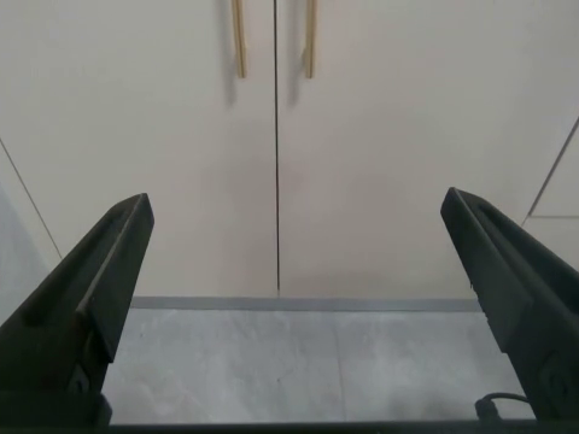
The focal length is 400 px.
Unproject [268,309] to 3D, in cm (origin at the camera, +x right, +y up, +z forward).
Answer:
(-4.9, -20.9, 87.0)

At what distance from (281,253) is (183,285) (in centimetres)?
20.3

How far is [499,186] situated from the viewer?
60.8 centimetres

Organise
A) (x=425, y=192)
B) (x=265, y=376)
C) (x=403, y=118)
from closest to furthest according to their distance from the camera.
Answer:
(x=403, y=118) < (x=425, y=192) < (x=265, y=376)

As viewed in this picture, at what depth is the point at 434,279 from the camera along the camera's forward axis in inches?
29.22

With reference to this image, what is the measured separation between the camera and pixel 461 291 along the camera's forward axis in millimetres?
765

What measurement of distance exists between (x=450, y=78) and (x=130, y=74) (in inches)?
15.92

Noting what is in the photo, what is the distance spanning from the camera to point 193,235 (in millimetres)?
660

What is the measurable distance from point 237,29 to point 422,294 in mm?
589

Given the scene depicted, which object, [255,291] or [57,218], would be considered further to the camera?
[255,291]

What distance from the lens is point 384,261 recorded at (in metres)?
0.710

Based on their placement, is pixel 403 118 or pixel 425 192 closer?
pixel 403 118

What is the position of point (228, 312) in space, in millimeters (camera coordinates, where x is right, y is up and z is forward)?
(-138, -217, 865)

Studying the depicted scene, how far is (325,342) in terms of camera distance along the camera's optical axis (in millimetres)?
812

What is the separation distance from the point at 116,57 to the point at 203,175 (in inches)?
7.70

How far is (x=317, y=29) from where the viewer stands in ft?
1.510

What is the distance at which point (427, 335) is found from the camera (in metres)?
0.828

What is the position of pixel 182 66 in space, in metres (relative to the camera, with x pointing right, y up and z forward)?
(-0.134, 0.187, 0.482)

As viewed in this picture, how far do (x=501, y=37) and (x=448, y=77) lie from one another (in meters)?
0.070

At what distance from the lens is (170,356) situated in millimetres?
781

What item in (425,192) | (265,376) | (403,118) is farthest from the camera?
(265,376)

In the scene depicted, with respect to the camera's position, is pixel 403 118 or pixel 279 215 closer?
pixel 403 118

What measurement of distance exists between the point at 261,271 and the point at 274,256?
4.9 cm
